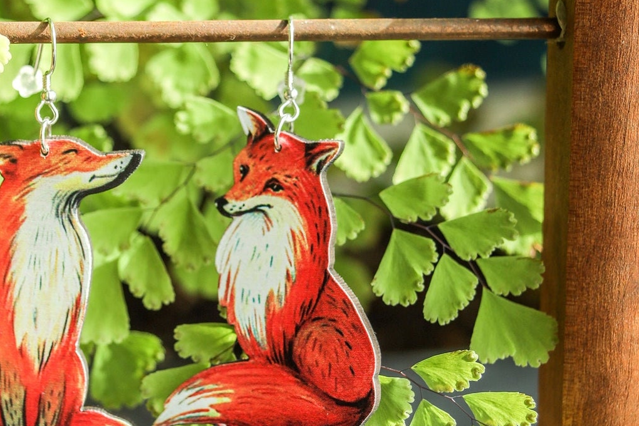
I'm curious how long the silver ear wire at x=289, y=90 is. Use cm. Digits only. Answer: 2
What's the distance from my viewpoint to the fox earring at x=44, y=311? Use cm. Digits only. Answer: 18
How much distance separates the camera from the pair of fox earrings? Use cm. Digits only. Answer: 18
